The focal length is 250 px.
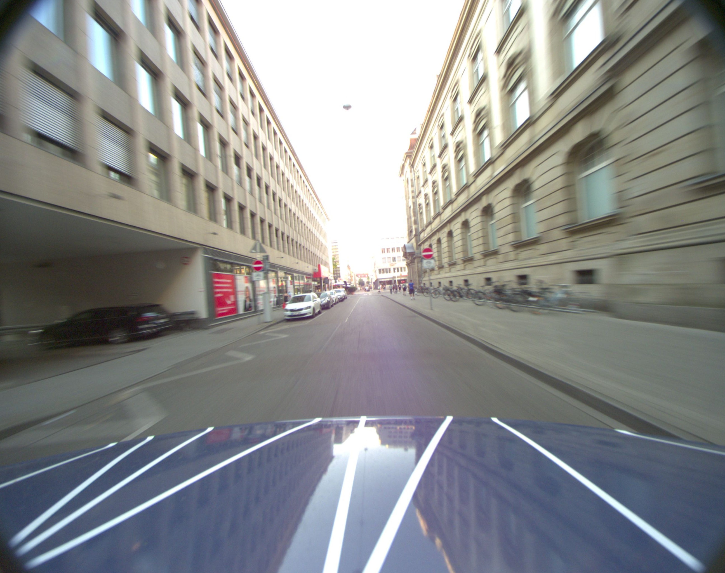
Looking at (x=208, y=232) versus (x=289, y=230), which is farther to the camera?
(x=289, y=230)

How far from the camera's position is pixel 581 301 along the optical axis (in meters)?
8.54

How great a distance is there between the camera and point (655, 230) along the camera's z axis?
591 cm

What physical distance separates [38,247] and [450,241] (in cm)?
2387

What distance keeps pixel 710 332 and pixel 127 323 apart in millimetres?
16362

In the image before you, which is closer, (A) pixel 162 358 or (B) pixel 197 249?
(A) pixel 162 358

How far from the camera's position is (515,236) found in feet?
41.3

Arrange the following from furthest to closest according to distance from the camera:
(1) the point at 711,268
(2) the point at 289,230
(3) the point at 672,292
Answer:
(2) the point at 289,230 > (3) the point at 672,292 > (1) the point at 711,268

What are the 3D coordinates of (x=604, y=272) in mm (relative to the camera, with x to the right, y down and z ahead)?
(7253, -508, 7674)

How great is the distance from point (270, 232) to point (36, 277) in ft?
44.4

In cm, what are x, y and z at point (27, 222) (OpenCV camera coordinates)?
(-891, -177, 674)

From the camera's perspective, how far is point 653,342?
4.99 m

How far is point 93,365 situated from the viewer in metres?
7.69

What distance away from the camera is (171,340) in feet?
34.2

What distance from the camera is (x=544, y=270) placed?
33.7 ft

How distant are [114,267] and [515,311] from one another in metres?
18.1

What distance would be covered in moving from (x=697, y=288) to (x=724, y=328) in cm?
80

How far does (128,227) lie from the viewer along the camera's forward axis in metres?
8.49

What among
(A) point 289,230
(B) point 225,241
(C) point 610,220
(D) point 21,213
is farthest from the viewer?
(A) point 289,230

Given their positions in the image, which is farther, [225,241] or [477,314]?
[225,241]

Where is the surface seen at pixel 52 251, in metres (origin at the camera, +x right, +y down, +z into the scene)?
(-12.39, -1.51, 10.12)

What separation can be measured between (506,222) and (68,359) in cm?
1896

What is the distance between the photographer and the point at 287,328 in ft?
39.8
